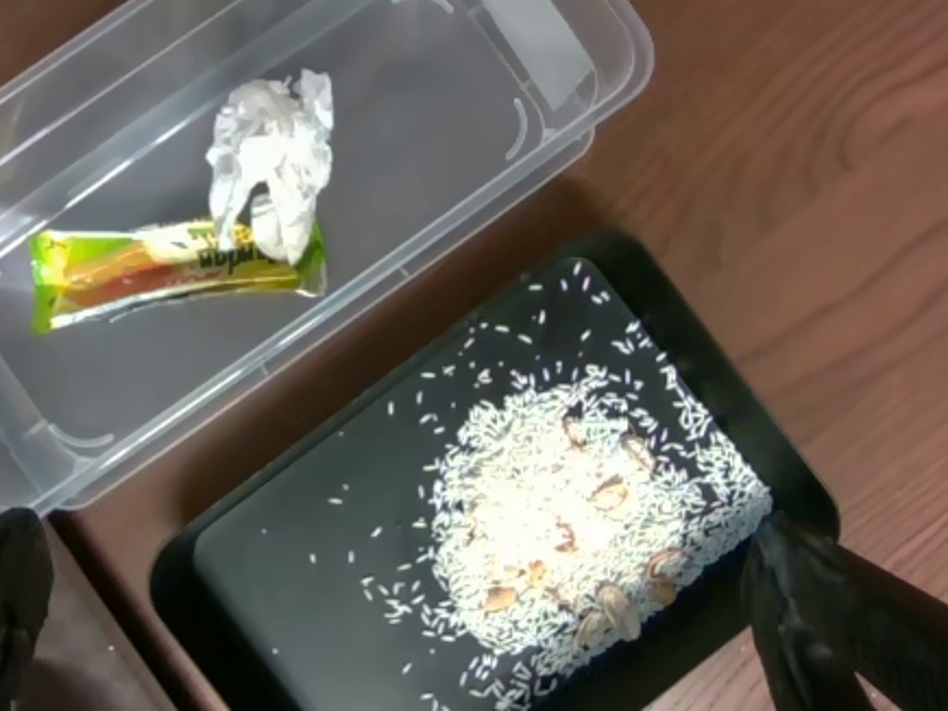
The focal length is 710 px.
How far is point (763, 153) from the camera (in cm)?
36.1
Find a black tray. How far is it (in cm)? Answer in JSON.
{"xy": [288, 583], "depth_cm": 34.7}
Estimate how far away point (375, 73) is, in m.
0.354
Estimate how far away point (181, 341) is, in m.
0.345
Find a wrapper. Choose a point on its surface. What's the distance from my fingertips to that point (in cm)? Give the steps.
Where the fingertips would meet: pixel (386, 575), depth ~ 9.5 cm
Wrapper: pixel (179, 271), depth ~ 32.4 cm
Ahead = object depth - fingertip depth = 32.4 - 9.5 = 22.9 cm
Right of the fingertips ~ -9.5 cm
Down from the fingertips ~ -5.5 cm
Total distance = sqrt(ahead**2 + right**2 + down**2) = sqrt(22.9**2 + (-9.5)**2 + (-5.5)**2) = 25.4 cm
